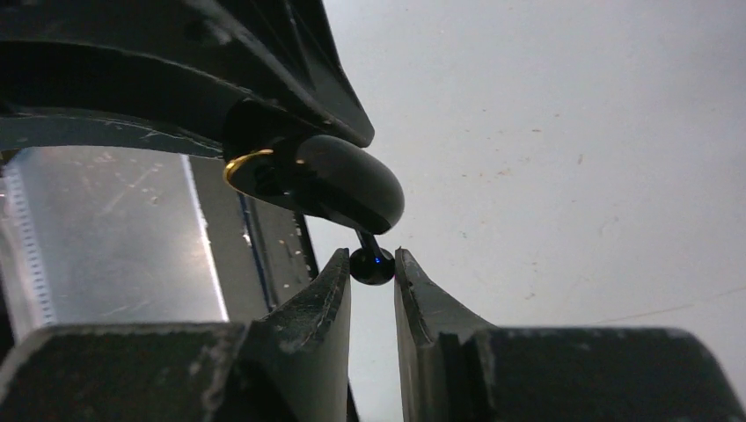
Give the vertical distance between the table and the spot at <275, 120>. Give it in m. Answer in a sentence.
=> The spot at <275, 120> is 0.220 meters above the table.
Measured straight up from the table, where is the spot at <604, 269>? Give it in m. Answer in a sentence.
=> Relative to the table, the height of the spot at <604, 269> is 0.000 meters.
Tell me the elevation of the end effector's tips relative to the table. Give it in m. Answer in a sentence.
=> The fingertips are 0.176 meters off the table.
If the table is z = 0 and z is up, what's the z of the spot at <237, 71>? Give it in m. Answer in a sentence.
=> Relative to the table, the height of the spot at <237, 71> is 0.237 meters.
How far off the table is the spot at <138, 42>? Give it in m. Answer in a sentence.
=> The spot at <138, 42> is 0.260 meters above the table.
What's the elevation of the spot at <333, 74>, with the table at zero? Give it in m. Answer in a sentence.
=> The spot at <333, 74> is 0.189 meters above the table.
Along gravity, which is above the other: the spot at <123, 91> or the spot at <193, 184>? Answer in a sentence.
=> The one that's higher is the spot at <123, 91>.
